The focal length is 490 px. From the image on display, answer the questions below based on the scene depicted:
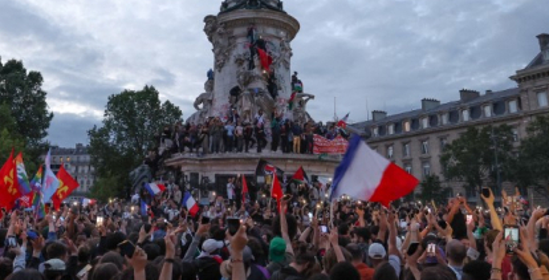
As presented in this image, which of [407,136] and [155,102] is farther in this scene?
[407,136]

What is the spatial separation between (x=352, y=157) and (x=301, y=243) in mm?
1963

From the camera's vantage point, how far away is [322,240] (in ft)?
33.7

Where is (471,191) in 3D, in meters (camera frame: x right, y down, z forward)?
(25.81, 6.79, 67.01)

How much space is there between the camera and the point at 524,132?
216 ft

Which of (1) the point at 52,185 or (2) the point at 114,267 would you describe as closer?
(2) the point at 114,267

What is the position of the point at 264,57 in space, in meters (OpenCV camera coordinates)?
(-0.73, -5.60, 33.51)

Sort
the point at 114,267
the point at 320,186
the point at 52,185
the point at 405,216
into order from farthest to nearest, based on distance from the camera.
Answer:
1. the point at 320,186
2. the point at 405,216
3. the point at 52,185
4. the point at 114,267

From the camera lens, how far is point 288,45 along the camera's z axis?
1450 inches

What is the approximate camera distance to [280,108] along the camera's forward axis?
3454cm

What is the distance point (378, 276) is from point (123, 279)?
249 centimetres

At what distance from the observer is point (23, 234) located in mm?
8983

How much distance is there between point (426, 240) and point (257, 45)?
87.6 ft

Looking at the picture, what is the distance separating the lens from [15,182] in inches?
580

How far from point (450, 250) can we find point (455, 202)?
263 centimetres

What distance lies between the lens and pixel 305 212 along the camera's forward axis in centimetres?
2163

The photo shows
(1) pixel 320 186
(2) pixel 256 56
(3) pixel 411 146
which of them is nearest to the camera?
(1) pixel 320 186

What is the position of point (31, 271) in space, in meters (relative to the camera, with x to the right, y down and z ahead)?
(-1.94, 1.05, 3.83)

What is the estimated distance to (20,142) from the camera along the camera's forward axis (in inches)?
1910

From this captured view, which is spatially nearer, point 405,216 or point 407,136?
point 405,216

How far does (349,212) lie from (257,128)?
1172 cm

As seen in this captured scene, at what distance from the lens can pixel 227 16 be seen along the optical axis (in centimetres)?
3508

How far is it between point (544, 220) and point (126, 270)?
8910mm
